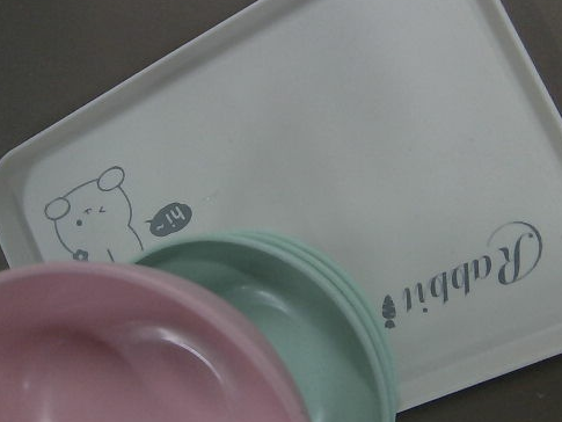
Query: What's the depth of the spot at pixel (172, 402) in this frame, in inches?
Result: That's 8.1 in.
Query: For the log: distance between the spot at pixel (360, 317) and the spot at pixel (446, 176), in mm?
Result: Somewhere around 84 mm.
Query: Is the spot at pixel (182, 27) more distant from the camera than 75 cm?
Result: nope
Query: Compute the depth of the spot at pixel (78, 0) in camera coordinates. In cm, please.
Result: 31.7 cm from the camera.
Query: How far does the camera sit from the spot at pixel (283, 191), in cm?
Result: The spot at pixel (283, 191) sits about 29.1 cm away.
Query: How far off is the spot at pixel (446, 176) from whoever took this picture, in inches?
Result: Depth: 10.6 in.
